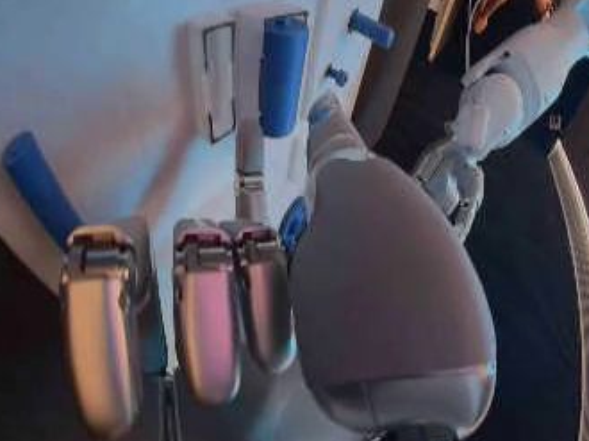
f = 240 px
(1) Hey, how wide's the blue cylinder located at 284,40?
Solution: 2.5 centimeters
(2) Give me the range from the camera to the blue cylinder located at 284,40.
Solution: 11.8 centimeters
